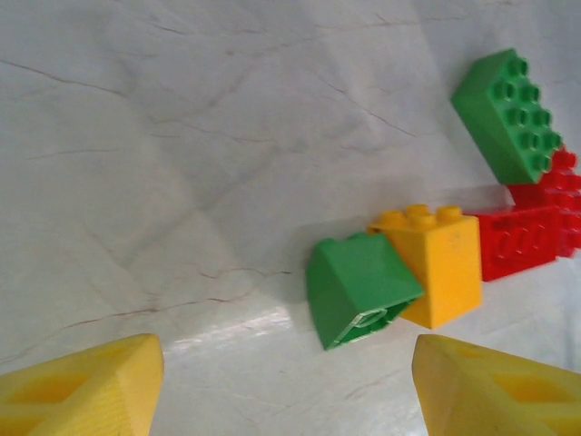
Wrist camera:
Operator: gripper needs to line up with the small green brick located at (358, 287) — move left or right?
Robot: Right
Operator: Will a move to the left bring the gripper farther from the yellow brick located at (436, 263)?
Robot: Yes
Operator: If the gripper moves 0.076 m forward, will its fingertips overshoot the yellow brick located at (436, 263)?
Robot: Yes
